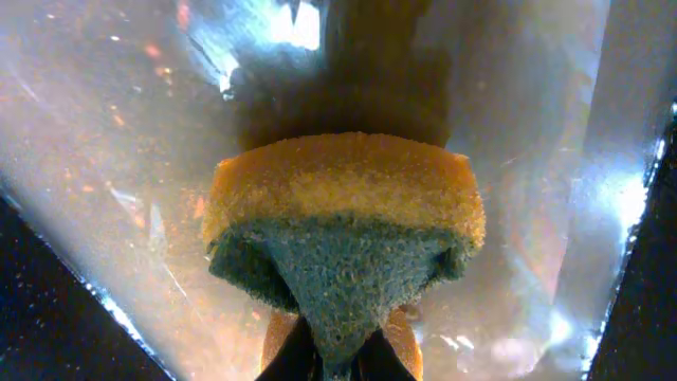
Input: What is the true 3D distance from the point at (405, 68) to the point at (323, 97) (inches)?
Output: roughly 0.7 in
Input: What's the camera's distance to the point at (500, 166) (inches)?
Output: roughly 3.3 in
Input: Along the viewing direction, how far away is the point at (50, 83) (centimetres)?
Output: roughly 7.9 cm
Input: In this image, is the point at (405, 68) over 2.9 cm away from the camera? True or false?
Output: true
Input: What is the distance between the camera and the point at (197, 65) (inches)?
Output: roughly 2.9 in
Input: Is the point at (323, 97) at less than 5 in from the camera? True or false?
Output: true
